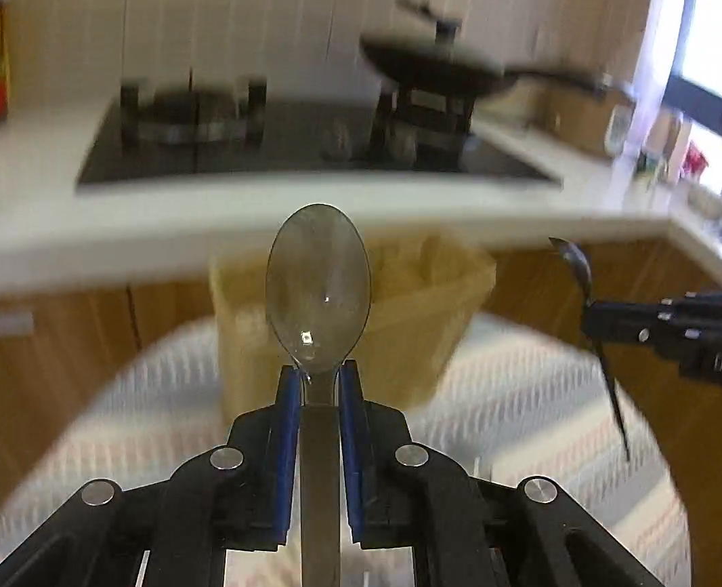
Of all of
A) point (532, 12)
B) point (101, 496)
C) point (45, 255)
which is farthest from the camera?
point (532, 12)

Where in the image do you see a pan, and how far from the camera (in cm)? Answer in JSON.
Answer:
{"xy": [437, 69], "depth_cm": 58.8}

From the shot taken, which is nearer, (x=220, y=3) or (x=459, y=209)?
(x=459, y=209)

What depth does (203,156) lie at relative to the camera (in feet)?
1.461

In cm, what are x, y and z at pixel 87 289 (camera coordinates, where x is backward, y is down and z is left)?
(-33.6, -0.2, 26.0)

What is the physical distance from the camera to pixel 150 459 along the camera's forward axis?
27.1 centimetres

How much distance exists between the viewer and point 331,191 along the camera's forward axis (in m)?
0.430

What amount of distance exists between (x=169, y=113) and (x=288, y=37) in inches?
16.37

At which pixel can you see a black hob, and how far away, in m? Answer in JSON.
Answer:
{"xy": [294, 144], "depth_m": 0.530}

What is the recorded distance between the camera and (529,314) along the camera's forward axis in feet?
2.409

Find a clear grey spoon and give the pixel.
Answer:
[320, 282]

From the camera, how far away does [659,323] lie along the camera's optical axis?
156mm

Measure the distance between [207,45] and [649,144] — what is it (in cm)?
131.9

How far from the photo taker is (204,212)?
0.349 metres

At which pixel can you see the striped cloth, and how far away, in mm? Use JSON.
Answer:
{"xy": [511, 402], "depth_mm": 389}

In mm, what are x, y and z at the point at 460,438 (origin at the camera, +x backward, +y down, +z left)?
(-347, 128, -90)

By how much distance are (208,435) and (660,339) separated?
310 millimetres

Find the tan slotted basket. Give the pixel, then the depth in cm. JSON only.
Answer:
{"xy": [430, 313], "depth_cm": 27.4}

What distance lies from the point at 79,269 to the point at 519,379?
44.4 cm

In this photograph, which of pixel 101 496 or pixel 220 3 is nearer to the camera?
pixel 101 496

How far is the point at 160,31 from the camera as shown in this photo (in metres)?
0.649

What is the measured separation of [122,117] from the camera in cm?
51.3
